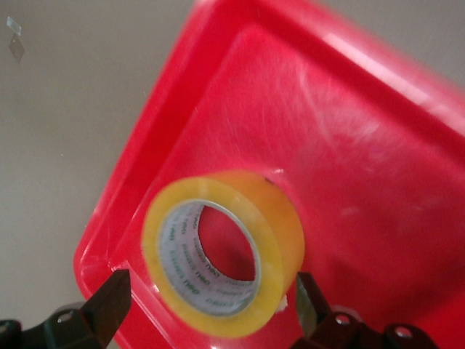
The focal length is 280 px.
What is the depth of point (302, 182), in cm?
19.8
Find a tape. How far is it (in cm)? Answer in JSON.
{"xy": [221, 305], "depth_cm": 19.8}
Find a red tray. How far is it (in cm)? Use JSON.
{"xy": [272, 89], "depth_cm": 19.8}
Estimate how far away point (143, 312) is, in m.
0.294
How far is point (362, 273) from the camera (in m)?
0.187
